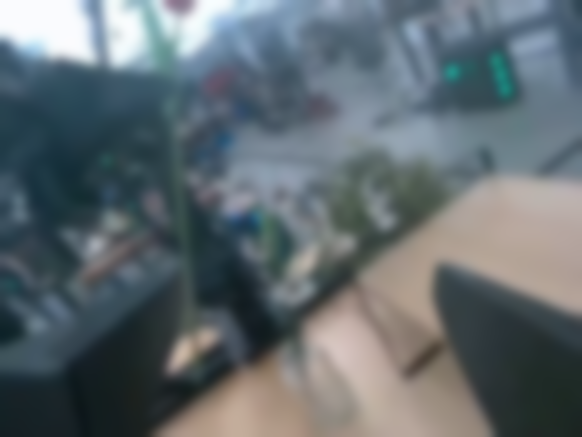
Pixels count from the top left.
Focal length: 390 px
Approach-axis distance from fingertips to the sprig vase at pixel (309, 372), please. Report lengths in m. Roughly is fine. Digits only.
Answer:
0.24
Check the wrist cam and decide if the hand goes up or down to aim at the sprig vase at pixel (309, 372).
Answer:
down
